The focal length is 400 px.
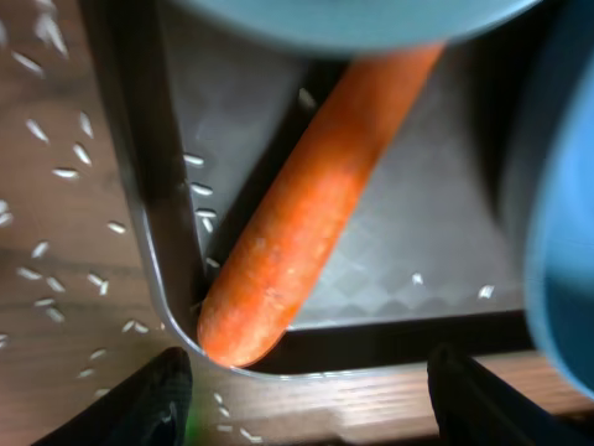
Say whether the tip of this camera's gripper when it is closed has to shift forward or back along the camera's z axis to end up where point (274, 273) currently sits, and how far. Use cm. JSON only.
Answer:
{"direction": "forward", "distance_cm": 2.5}

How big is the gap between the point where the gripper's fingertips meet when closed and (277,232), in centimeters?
3.9

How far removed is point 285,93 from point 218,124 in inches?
0.87

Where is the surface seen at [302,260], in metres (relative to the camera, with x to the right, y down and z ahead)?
(0.002, 0.011, 0.120)

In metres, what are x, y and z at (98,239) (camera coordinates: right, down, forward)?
(-0.068, 0.006, 0.140)

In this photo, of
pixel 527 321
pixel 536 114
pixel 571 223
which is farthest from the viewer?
pixel 527 321

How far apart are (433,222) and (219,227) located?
0.253ft

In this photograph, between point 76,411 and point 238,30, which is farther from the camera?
point 76,411

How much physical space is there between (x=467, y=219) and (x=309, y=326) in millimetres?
75

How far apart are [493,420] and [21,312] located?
0.530ft

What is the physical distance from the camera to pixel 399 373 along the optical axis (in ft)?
0.618

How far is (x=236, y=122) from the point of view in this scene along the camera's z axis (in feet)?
0.402

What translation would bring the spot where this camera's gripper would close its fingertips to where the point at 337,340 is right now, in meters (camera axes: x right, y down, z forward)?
(0.015, 0.016, 0.076)

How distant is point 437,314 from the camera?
0.169 metres

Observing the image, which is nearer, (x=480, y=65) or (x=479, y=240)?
(x=480, y=65)

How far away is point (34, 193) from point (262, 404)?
0.431 ft

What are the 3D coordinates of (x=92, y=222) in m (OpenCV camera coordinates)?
(-0.069, 0.000, 0.137)

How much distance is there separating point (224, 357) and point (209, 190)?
56 millimetres

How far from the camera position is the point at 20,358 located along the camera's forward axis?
0.538 ft

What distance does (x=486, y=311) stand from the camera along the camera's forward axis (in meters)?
0.171

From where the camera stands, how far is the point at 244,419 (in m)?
0.194

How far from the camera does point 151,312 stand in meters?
0.158

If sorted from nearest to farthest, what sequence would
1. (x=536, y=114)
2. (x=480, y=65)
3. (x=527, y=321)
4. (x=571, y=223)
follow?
(x=536, y=114)
(x=480, y=65)
(x=571, y=223)
(x=527, y=321)

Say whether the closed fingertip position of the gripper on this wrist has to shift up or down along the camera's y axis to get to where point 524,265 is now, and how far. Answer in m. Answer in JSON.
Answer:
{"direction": "up", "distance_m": 0.023}

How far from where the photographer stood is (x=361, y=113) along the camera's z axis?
0.347ft

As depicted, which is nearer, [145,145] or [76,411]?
[145,145]

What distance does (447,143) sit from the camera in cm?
13.1
